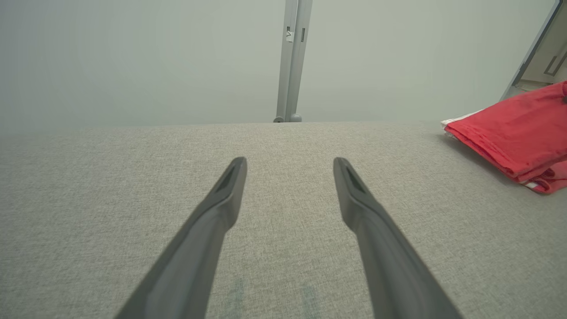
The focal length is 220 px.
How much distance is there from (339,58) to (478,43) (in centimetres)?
52.2

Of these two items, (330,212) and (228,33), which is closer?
(330,212)

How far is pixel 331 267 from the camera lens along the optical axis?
15.7cm

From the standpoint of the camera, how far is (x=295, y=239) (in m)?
0.17

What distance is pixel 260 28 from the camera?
53.9 cm

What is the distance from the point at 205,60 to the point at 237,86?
10.2 cm

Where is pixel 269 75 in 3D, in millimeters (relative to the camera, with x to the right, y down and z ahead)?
(-39, -218, 608)

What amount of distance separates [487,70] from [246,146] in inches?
39.80

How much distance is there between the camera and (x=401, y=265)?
0.202 feet

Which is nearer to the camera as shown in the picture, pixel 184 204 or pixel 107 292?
pixel 107 292

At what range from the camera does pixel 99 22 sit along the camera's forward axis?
0.43 m

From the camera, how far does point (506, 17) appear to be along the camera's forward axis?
683mm

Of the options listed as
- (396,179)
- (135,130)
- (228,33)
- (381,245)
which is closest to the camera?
(381,245)

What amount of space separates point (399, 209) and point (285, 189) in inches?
4.53

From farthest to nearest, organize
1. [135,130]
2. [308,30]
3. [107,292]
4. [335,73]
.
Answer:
[335,73] → [308,30] → [135,130] → [107,292]

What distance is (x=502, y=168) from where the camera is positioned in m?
0.29

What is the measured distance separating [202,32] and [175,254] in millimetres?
568

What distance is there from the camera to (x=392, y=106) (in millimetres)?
790

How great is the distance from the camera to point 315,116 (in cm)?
73.0

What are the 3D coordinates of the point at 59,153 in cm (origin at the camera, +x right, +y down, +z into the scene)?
(-24.8, 0.0, 22.6)

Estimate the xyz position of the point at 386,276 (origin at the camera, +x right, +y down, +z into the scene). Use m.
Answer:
(0.030, 0.035, 0.061)

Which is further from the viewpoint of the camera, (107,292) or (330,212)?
(330,212)

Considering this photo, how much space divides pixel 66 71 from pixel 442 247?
2.418 feet
